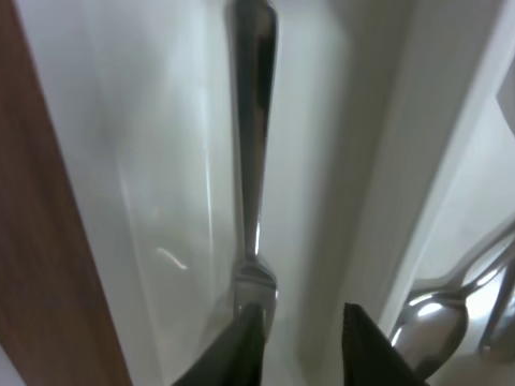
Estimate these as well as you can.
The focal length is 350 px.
Query: Which way should the wrist camera pan, right or left, to bring the shiny metal handle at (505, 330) to the middle of the image? Return JSON.
Result: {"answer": "right"}
Query: Which half of a mirrored copy of this photo contains the shiny metal handle, right or left? Return JSON.
Result: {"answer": "left"}
